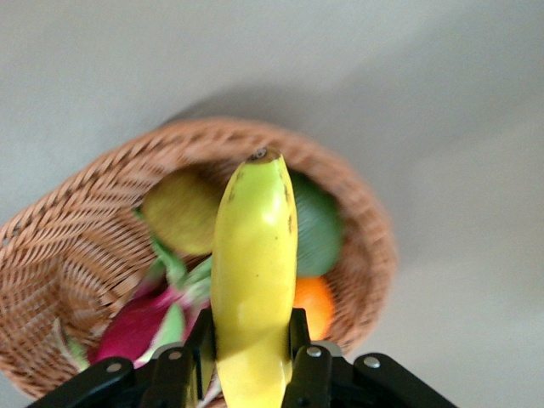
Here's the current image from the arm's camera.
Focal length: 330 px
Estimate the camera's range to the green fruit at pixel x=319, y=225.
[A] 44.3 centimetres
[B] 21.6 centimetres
[B]
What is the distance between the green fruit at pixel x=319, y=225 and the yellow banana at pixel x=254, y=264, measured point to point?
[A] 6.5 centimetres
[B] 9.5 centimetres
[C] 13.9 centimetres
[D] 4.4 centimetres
[B]
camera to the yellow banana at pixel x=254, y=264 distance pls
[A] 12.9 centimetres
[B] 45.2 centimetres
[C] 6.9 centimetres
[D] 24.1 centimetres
[A]
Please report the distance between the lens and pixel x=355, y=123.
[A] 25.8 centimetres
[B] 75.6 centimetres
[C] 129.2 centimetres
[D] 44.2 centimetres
[A]
